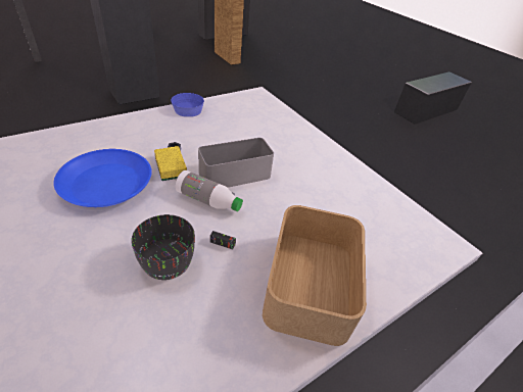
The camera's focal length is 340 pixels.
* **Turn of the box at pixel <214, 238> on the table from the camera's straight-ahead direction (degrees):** 77°
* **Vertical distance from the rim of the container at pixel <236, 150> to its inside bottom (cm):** 7 centimetres
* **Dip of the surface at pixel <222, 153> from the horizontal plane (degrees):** 90°
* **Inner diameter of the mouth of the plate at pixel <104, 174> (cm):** 20 centimetres
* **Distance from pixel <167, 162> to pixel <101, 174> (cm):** 16 centimetres
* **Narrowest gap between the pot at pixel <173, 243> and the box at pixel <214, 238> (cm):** 4 centimetres
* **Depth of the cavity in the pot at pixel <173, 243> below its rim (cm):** 6 centimetres
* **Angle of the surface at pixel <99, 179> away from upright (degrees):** 90°
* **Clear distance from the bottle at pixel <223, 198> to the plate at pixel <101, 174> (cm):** 6 centimetres
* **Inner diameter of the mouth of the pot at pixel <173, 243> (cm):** 11 centimetres
